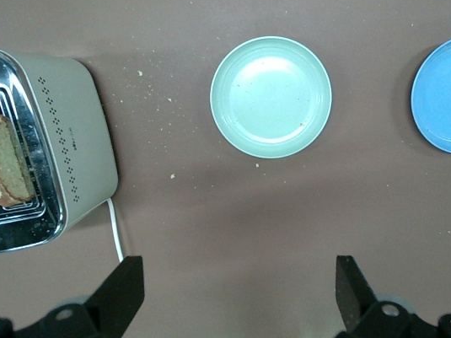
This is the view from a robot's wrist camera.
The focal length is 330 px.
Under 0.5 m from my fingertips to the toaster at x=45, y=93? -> Yes
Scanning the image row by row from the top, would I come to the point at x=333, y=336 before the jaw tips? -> No
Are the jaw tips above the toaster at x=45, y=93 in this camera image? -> No
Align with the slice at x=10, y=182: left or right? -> Left
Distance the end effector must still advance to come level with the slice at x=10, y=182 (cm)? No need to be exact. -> 20 cm
